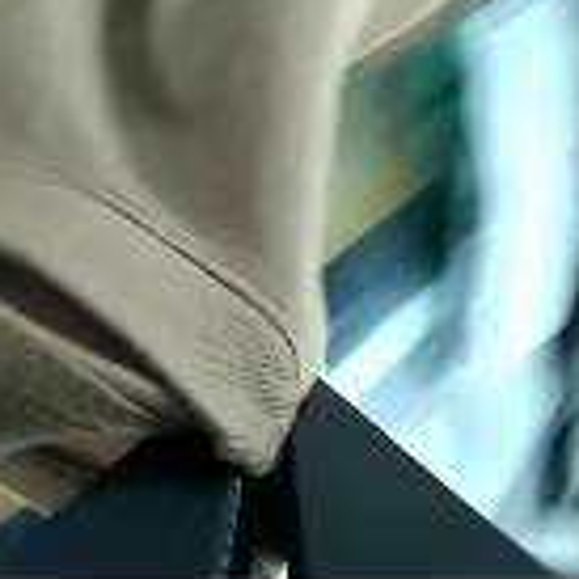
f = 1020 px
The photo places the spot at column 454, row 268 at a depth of 922mm.
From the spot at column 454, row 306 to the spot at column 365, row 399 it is 163mm.
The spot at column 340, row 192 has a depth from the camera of 782mm.
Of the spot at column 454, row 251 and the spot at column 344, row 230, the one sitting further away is the spot at column 454, row 251.
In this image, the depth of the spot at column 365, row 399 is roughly 815mm.
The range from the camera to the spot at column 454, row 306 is 931mm.
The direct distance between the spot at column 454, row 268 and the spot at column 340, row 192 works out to 187mm.
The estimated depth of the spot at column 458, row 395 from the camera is 988mm.
